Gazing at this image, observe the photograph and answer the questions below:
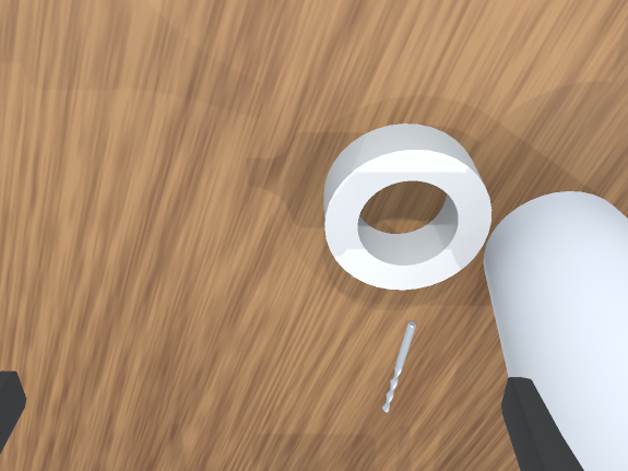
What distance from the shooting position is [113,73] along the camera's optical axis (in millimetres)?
182

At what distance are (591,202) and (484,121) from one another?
46 mm

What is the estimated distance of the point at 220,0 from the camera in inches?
6.69

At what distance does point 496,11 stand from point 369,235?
81mm

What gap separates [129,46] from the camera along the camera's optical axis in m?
0.177

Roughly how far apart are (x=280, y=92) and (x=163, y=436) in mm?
175

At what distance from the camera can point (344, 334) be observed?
0.793 ft

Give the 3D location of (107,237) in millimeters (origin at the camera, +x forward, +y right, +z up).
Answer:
(215, -74, -1)

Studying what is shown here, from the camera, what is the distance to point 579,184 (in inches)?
8.02

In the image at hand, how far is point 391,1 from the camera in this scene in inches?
6.70

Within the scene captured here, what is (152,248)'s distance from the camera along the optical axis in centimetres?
21.8

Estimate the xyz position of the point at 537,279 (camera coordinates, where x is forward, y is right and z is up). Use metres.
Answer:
(0.175, 0.066, -0.013)

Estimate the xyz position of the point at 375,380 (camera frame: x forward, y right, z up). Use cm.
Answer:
(25.7, 2.6, -6.2)

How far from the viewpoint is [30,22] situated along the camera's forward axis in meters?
0.173

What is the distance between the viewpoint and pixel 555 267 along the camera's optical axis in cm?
17.3
